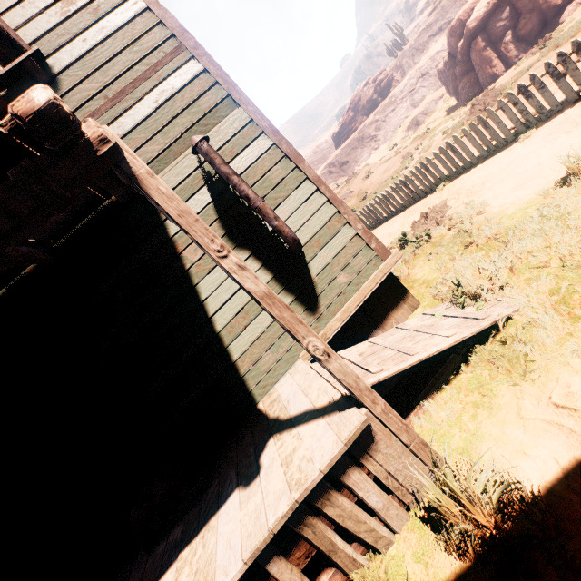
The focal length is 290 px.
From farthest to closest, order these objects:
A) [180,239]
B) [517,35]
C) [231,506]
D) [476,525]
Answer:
[517,35], [180,239], [231,506], [476,525]

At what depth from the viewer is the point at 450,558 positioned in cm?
187

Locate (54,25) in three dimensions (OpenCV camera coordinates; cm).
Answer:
(-285, -320, 352)

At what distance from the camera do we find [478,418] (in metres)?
2.44

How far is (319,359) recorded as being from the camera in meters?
2.18

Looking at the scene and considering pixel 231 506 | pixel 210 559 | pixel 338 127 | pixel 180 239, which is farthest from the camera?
pixel 338 127

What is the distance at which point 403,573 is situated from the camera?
2.02m

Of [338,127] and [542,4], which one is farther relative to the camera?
[338,127]

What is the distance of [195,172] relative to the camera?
3828 mm

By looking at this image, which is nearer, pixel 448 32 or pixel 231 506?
pixel 231 506

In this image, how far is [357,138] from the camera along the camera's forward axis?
43.8 m

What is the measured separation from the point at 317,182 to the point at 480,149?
6540 millimetres

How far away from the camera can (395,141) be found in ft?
124

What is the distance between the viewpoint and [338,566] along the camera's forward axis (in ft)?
7.03

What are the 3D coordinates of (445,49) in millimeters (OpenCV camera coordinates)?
(20130, -31347, 37781)

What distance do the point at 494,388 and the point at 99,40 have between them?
5.84m

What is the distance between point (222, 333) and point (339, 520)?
7.90 feet

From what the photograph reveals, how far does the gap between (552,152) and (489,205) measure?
4.40 ft

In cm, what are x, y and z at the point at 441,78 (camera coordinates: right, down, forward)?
(1342, -1882, 2580)

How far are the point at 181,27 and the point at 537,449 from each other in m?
5.77

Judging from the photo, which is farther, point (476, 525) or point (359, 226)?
point (359, 226)

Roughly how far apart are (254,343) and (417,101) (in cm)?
4666

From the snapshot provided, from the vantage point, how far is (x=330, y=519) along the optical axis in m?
2.17
